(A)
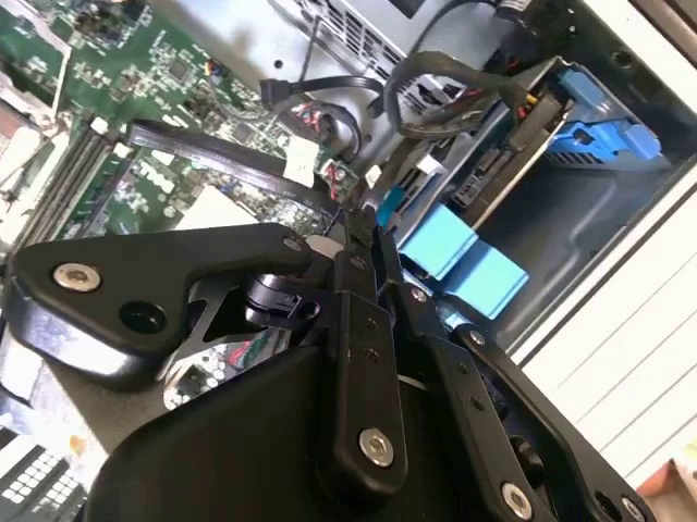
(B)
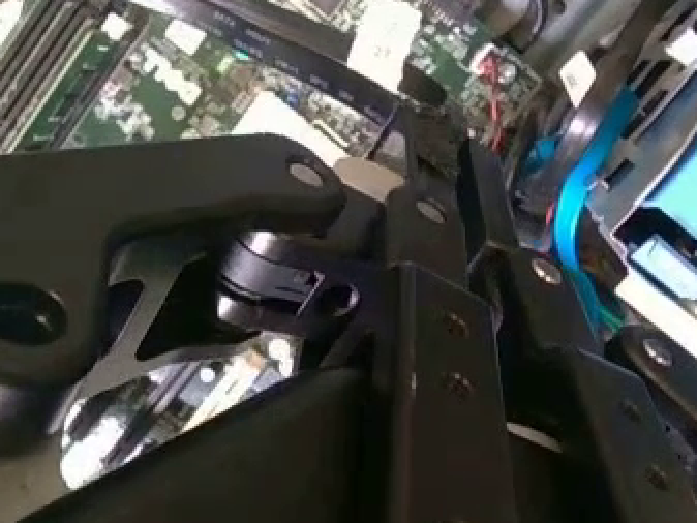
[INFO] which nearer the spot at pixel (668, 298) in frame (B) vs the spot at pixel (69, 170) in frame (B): The spot at pixel (69, 170) in frame (B).
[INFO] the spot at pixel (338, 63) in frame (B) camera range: 16.8 centimetres.
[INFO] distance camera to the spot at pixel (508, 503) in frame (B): 7.2 centimetres.
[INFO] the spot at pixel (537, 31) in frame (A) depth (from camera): 17.6 centimetres.
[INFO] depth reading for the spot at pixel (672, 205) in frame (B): 18.0 centimetres.
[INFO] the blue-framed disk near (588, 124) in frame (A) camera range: 19.6 centimetres.
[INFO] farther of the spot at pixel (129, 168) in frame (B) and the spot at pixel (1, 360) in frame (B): The spot at pixel (129, 168) in frame (B).
